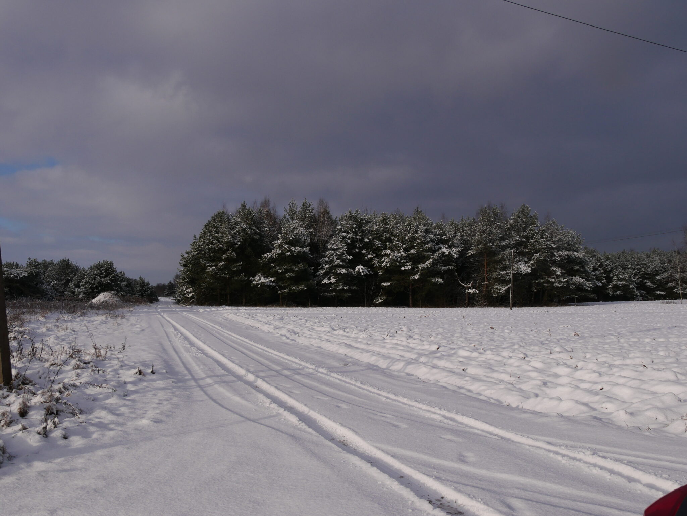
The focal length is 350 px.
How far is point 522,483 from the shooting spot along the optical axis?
2893 mm

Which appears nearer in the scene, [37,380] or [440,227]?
[37,380]

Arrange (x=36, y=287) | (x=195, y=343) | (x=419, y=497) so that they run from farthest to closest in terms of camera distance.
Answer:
1. (x=36, y=287)
2. (x=195, y=343)
3. (x=419, y=497)

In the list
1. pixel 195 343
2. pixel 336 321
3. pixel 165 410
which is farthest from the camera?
pixel 336 321

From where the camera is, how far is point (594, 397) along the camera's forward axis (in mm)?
5395

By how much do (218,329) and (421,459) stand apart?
12.4 m

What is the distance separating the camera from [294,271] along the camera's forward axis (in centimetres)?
3831

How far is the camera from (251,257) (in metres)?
41.8

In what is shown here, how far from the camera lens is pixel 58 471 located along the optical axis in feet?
10.2

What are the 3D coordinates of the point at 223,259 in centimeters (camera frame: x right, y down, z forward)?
(-1354, 21, 4006)

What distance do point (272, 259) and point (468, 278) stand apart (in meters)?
25.4

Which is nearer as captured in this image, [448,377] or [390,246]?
[448,377]

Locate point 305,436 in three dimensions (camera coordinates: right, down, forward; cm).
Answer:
(-42, 194, 385)

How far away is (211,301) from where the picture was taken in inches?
1743

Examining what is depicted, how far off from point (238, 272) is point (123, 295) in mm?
14628

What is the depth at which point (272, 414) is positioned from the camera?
4594mm

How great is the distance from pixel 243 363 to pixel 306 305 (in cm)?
3463

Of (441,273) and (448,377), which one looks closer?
(448,377)

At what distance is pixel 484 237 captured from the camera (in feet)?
139

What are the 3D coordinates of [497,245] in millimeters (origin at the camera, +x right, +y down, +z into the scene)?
(19814, -1621, 45719)

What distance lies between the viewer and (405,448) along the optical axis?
355cm

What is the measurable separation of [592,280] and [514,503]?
62.7 meters

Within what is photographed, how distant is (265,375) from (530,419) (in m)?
4.36
